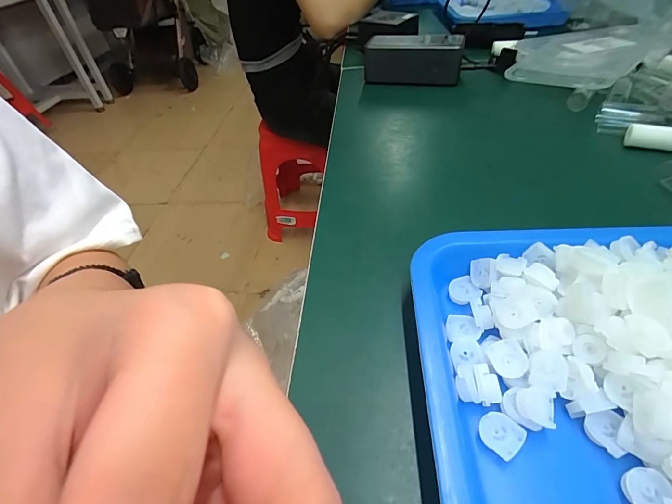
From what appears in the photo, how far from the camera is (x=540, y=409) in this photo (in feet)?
0.549

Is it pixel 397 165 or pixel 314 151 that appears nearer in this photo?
pixel 397 165

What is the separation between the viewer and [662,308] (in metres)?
0.167

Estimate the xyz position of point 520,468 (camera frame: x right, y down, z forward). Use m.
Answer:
(0.085, 0.099, 0.164)

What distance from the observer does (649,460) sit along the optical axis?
0.151 meters

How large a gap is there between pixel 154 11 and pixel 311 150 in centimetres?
202.7

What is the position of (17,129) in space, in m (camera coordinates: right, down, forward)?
(-0.214, -0.083, 0.241)

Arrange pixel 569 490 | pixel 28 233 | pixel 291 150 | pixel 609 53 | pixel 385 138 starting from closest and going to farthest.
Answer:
pixel 569 490
pixel 28 233
pixel 385 138
pixel 609 53
pixel 291 150

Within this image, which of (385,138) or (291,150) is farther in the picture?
(291,150)

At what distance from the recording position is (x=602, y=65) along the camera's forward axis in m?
0.440

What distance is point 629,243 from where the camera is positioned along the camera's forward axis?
21.4 cm

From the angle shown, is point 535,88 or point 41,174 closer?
point 41,174

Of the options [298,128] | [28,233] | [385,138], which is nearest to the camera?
[28,233]

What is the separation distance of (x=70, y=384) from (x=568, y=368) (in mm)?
199

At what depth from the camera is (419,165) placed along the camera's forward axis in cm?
35.9

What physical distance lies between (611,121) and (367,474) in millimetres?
417

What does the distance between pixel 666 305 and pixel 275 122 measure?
1047 mm

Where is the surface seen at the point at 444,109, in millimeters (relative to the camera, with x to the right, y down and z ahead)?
(137, -181, 454)

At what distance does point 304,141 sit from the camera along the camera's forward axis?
1068 millimetres

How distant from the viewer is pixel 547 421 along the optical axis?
165mm

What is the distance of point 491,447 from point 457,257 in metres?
0.110

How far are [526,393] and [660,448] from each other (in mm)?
50

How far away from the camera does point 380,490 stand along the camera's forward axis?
0.162 metres
